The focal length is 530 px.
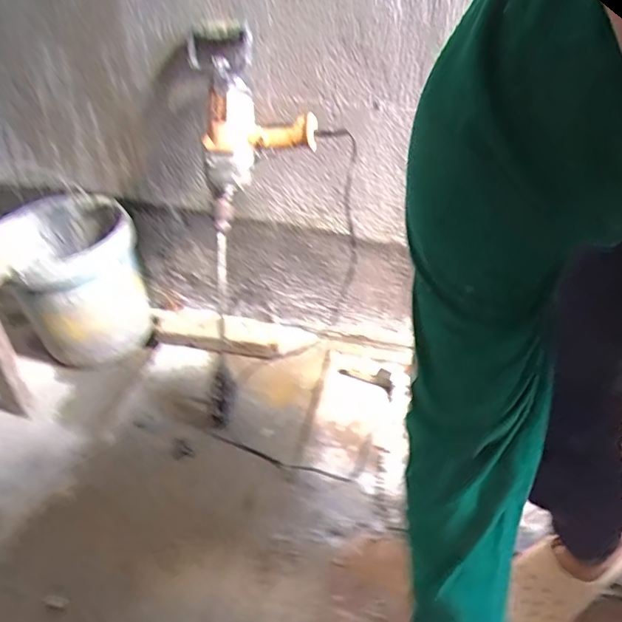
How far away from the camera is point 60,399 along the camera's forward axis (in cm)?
120.6

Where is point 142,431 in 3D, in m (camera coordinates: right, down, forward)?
(-0.359, 0.257, 1.139)

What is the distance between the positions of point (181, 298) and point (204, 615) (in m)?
0.823

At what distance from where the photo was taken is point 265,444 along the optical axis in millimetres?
1119

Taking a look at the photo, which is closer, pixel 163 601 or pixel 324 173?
pixel 163 601

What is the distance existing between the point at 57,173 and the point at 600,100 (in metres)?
1.481

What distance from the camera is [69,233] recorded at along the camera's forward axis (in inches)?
53.26

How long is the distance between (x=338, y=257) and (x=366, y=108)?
1.183 feet

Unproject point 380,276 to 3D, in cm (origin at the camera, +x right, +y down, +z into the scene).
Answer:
(16.7, -8.3, 129.0)

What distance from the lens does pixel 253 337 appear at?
1437 millimetres

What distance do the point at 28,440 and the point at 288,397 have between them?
0.562 metres

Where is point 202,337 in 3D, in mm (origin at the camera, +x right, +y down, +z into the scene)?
(-281, 68, 1377)

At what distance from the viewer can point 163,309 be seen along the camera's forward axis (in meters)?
1.476

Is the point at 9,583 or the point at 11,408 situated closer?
the point at 9,583

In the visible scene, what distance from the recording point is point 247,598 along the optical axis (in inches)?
33.74

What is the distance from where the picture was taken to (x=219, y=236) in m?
1.095

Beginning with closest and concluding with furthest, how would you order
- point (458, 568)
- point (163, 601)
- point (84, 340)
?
point (458, 568), point (163, 601), point (84, 340)

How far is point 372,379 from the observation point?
49.93 inches

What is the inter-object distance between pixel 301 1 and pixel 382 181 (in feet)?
1.244

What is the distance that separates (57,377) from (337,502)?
28.51 inches

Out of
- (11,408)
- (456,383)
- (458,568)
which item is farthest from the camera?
(11,408)

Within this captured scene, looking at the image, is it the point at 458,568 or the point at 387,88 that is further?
the point at 387,88

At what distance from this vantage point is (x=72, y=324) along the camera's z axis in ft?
4.163
